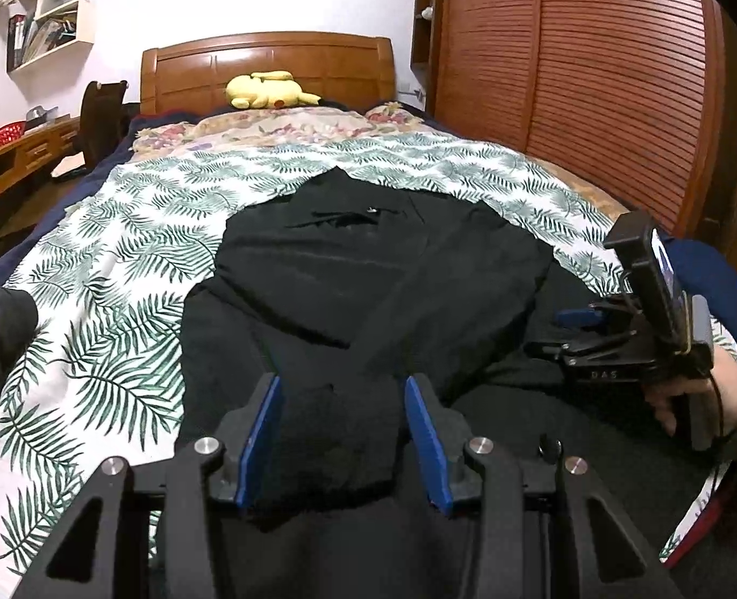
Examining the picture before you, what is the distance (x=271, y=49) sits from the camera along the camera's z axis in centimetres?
136.4

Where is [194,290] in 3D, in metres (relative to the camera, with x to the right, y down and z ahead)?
(-0.174, -0.009, 0.298)

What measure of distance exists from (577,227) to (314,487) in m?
0.657

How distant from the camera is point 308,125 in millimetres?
1246

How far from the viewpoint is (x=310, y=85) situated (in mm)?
1517

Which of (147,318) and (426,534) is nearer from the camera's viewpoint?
(426,534)

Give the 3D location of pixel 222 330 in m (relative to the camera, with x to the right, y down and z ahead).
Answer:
(-0.120, 0.026, 0.252)

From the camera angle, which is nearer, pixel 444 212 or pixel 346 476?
pixel 346 476

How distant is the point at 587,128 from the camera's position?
772mm

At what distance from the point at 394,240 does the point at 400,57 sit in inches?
75.93

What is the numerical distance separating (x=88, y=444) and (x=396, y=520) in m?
0.220

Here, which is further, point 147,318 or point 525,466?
point 147,318

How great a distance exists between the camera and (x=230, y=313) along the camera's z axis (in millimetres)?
272

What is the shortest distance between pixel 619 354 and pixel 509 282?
17.8cm

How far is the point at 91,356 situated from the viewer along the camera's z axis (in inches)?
8.94

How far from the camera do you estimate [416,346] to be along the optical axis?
0.887 ft

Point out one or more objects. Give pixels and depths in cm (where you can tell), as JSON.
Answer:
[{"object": "large black garment", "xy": [381, 273], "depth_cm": 36.0}, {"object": "wooden headboard", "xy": [269, 63], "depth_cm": 139.2}, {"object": "palm-leaf sheet", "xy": [123, 273], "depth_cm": 33.5}, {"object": "slatted wardrobe", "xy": [607, 80]}]

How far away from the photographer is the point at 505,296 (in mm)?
331
